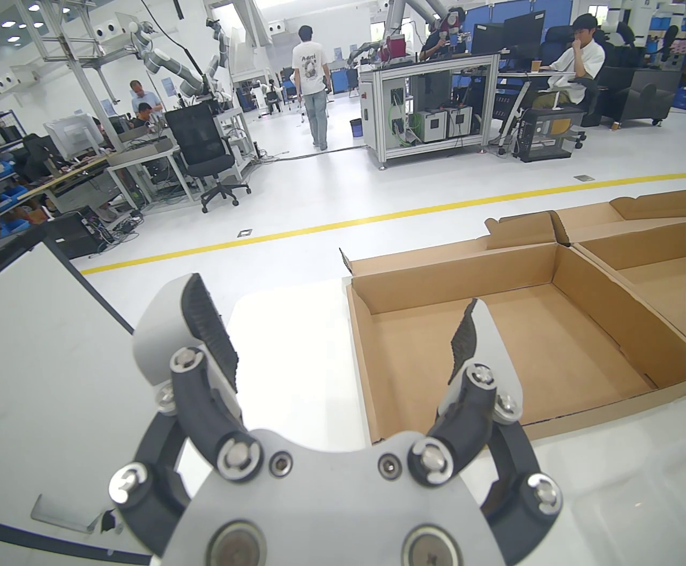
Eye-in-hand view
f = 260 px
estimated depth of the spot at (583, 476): 0.21 meters
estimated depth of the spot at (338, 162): 3.24 meters
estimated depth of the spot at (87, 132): 2.94 meters
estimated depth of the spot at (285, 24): 4.73 meters
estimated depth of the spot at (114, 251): 2.56 meters
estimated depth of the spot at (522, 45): 2.11 meters
